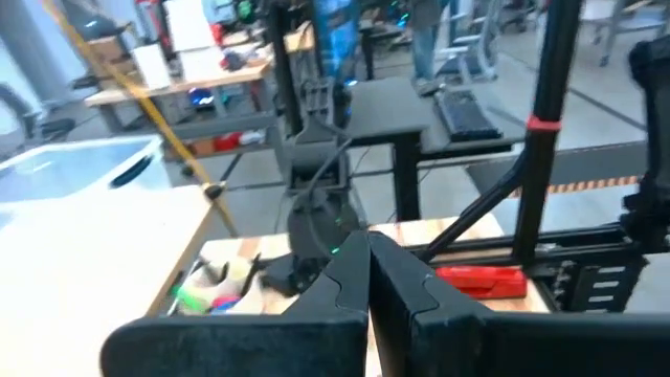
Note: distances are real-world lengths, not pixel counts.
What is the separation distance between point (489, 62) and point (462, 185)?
232.1 cm

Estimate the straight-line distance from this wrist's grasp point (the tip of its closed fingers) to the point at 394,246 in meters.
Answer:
0.02

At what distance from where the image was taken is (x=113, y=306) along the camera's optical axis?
763 millimetres

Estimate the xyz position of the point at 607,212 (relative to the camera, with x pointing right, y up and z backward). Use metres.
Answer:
(1.631, -0.123, -2.026)

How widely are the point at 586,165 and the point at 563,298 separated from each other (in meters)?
2.18

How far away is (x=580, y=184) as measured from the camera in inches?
88.34

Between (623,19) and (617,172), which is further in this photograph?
(623,19)

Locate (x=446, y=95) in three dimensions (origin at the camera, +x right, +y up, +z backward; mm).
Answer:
(449, 396, -1399)

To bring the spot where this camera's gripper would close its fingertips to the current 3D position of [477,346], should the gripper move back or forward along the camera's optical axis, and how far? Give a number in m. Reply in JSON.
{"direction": "back", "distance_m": 0.070}

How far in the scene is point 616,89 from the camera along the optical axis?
351.3cm

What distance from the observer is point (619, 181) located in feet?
7.30

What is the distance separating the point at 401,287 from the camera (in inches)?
2.74

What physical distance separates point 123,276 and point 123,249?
79 millimetres

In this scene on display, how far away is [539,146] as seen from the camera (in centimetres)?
55.6

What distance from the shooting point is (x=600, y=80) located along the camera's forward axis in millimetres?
3801

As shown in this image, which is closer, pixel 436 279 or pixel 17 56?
pixel 436 279

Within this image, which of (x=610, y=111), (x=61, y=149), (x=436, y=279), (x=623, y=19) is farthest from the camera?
(x=623, y=19)

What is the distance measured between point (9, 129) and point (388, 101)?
4.17m

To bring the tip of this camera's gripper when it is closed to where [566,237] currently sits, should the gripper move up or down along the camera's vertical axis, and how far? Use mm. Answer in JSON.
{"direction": "down", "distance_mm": 80}

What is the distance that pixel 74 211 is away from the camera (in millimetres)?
677

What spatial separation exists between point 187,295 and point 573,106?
389.6 cm

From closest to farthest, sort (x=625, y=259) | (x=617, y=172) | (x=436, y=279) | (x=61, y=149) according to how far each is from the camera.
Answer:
1. (x=436, y=279)
2. (x=625, y=259)
3. (x=61, y=149)
4. (x=617, y=172)

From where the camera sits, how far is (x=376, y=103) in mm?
1311

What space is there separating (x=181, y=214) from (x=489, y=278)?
83.2cm

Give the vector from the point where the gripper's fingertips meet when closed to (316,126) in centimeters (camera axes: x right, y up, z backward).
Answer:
(-4.3, 12.2, -42.6)

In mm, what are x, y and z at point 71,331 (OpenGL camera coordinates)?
(-570, -299, -718)

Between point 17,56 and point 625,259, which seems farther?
point 17,56
